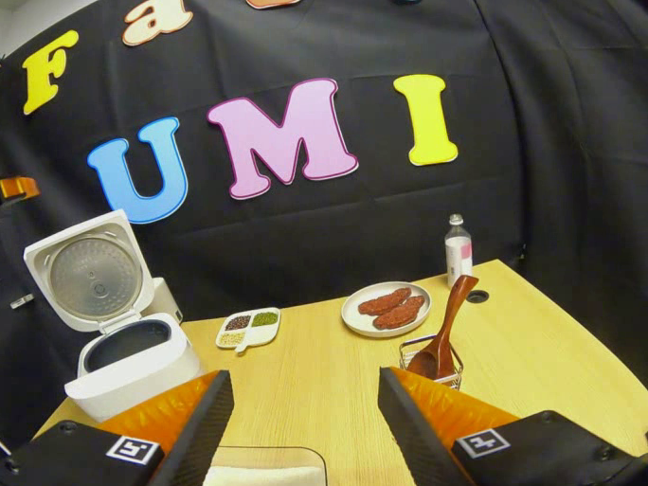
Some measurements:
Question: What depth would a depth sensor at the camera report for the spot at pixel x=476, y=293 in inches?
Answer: 25.9 inches, roughly.

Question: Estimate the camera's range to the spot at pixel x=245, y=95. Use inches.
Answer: Estimated at 27.9 inches.

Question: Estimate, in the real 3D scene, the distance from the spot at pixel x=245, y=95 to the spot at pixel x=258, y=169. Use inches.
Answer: 9.4 inches

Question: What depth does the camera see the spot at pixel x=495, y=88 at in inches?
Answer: Its depth is about 31.0 inches.

